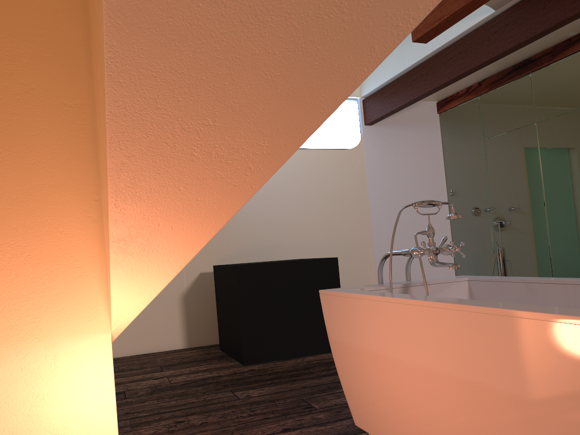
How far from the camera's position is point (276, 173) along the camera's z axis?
5.20 meters

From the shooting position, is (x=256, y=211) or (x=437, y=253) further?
(x=256, y=211)

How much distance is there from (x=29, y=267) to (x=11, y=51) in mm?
723

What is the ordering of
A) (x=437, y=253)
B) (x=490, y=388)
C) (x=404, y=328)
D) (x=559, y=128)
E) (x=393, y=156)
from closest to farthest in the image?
(x=490, y=388) → (x=404, y=328) → (x=437, y=253) → (x=559, y=128) → (x=393, y=156)

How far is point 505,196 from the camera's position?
16.8 feet

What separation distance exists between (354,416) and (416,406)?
518mm

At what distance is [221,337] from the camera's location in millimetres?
4479

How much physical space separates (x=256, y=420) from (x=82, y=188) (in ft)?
4.88

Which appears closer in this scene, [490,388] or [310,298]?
[490,388]

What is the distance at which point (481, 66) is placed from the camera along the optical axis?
13.2ft

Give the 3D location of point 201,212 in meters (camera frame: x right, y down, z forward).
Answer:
(-0.22, -0.06, 1.23)

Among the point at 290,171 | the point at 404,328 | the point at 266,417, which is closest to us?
the point at 404,328

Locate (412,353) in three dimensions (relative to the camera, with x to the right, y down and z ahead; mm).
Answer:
(397, 376, 1624)

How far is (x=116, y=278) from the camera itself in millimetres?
1410

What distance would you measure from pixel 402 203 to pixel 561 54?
2099 mm

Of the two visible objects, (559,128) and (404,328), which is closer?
(404,328)

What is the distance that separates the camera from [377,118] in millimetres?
5384

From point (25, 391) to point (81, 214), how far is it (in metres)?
0.60

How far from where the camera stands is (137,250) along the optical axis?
131cm

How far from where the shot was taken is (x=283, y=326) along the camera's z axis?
12.9 ft

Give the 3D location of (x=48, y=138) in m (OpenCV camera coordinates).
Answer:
(-0.81, -0.33, 1.68)

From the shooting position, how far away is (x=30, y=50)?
1695 mm

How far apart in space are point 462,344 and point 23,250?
4.55 ft
